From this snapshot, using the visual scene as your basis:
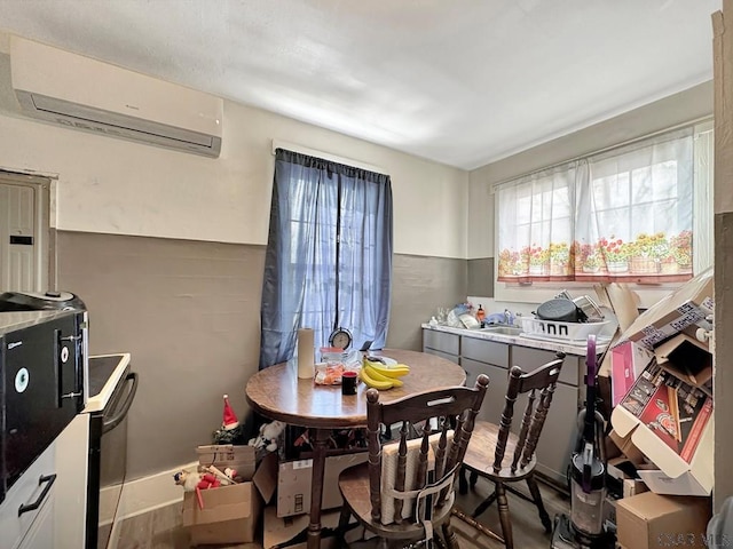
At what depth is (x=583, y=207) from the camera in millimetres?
2490

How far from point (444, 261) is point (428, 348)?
91cm

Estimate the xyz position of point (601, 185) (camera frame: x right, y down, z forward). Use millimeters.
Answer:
(1738, -656, 2408)

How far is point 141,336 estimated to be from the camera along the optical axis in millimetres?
1922

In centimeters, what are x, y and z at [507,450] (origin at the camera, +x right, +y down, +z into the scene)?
(72, 89, 165)

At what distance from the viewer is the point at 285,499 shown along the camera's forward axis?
1625 mm

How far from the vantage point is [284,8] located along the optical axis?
1.45m

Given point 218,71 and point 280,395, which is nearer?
point 280,395

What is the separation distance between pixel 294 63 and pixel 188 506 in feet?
7.68

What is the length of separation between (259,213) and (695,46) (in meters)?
2.62

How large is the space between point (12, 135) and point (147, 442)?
178 centimetres

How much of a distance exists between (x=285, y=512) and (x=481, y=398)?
1.21 m

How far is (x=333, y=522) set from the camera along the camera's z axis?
1716 mm

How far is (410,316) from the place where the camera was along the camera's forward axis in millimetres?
3135

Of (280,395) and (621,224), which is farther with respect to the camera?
(621,224)

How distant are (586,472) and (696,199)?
1747 mm

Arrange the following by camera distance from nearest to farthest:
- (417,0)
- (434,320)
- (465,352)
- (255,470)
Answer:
(417,0), (255,470), (465,352), (434,320)

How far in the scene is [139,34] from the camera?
5.26 ft

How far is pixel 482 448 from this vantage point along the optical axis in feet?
5.43

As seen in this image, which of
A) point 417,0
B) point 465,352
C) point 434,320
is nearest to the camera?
point 417,0

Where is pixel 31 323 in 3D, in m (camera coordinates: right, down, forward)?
(-0.78, 0.11, 0.76)

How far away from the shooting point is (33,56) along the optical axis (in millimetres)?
1467

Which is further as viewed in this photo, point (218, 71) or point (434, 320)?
point (434, 320)
